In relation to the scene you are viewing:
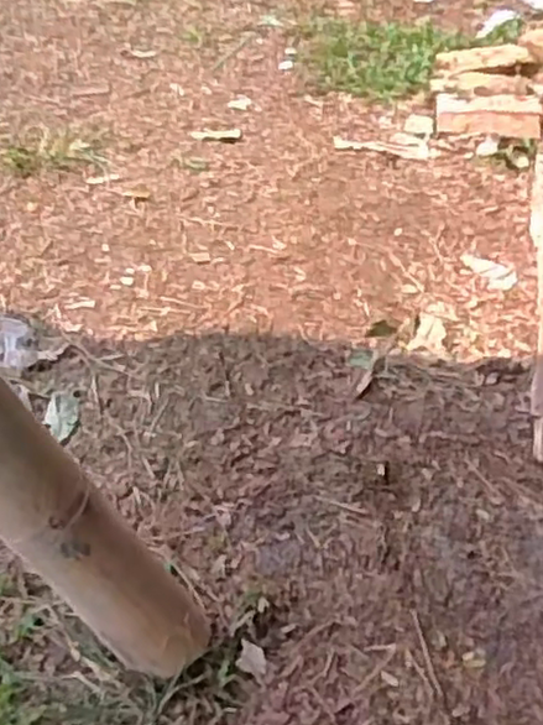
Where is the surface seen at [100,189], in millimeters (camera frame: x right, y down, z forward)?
(-236, -239, 1152)

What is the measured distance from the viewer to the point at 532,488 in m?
0.76

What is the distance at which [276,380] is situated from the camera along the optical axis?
854 millimetres

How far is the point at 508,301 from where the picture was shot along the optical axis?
986 mm

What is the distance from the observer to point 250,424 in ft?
2.64

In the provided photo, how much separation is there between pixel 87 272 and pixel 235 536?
441 mm

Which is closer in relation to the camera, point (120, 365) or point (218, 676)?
point (218, 676)

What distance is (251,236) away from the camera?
104.2 centimetres

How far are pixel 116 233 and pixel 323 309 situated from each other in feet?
1.01

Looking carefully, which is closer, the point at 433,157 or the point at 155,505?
the point at 155,505

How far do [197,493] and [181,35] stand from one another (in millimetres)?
1178

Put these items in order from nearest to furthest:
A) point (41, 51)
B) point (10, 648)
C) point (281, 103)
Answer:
point (10, 648) → point (281, 103) → point (41, 51)

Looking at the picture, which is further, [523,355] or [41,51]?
[41,51]

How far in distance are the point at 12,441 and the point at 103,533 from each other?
0.315ft

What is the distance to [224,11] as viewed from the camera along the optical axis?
1.72 meters

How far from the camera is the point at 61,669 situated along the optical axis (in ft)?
2.02

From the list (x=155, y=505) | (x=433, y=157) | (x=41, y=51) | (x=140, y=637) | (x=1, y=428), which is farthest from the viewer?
(x=41, y=51)

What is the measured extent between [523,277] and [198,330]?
16.16 inches

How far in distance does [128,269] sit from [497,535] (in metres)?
0.54

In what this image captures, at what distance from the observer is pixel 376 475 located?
0.76 metres

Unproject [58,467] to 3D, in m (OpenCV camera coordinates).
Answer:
(-0.137, 0.067, 0.530)

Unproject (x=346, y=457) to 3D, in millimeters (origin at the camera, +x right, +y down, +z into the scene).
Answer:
(71, 89, 776)

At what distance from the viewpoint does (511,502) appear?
743 millimetres
